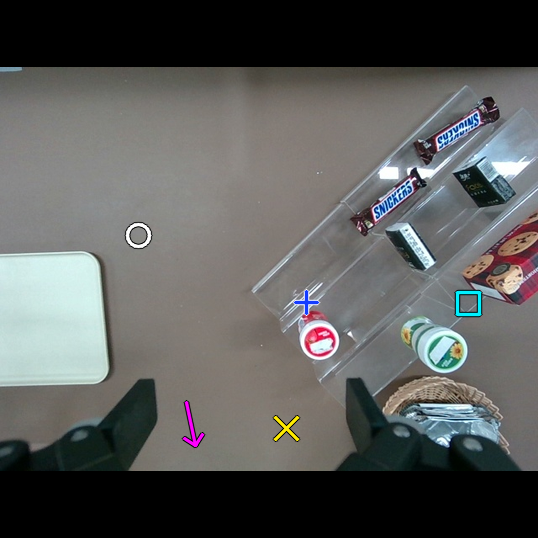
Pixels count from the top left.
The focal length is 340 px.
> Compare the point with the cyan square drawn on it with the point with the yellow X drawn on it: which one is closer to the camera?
point with the cyan square drawn on it
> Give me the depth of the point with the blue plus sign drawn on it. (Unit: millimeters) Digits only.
615
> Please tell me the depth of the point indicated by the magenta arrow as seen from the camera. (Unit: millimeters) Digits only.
661
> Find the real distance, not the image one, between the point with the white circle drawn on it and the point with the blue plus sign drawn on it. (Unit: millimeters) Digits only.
336
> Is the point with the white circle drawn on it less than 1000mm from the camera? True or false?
true
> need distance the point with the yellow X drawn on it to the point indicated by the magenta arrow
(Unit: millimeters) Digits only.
182
